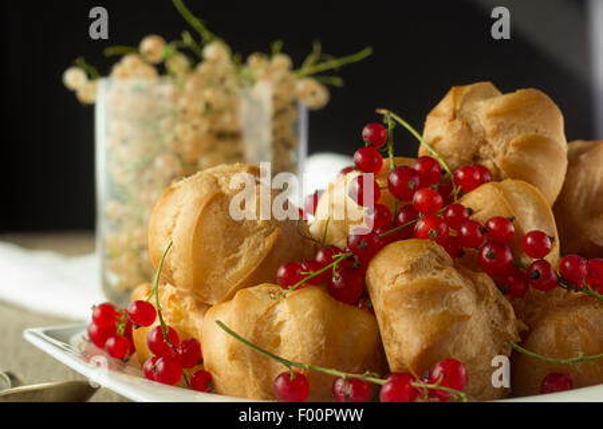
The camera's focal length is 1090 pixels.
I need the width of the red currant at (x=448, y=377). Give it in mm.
9 millimeters.
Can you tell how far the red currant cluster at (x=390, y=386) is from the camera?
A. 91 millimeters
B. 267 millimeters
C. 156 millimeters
B.
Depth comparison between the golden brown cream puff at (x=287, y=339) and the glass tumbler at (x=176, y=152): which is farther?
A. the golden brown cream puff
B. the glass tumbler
B.
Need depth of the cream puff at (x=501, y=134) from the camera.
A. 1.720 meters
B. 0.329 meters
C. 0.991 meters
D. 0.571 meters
B.
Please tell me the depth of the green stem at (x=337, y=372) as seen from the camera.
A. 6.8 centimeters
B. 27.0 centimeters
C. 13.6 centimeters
B.
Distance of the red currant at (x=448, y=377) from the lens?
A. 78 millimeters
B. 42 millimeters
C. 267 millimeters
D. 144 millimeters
C.
